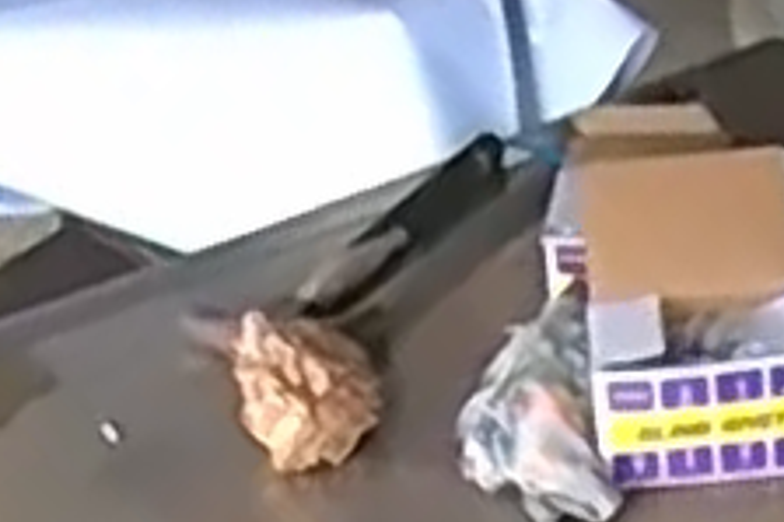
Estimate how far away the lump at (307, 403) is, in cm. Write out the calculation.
Edge pixels: (302, 316), (302, 475)
Actual size ≈ 9.3 cm
Apparent size = 475 − 316 = 159 px
Focal length ≈ 2040 px
Distance from the camera = focal length × actual size / apparent size = 2040 × 9.3 / 159 = 119.3 cm
